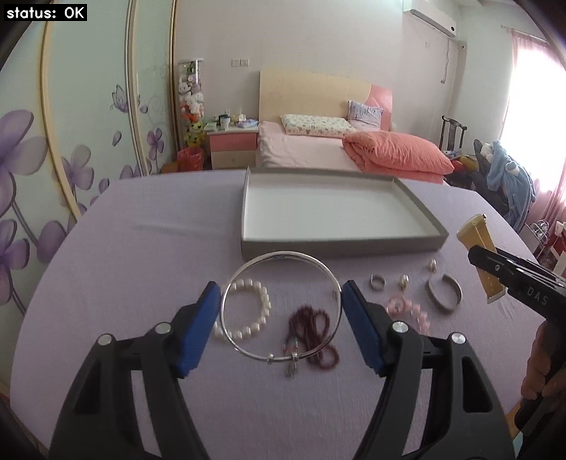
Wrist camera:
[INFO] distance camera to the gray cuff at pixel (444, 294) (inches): 9
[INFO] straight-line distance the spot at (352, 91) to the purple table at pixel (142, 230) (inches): 93
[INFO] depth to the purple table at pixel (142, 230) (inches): 12
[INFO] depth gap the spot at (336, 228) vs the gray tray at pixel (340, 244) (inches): 3
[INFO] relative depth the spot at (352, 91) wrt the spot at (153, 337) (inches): 71
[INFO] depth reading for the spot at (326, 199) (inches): 15
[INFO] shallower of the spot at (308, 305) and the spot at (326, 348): spot at (326, 348)
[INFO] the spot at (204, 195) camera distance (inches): 15
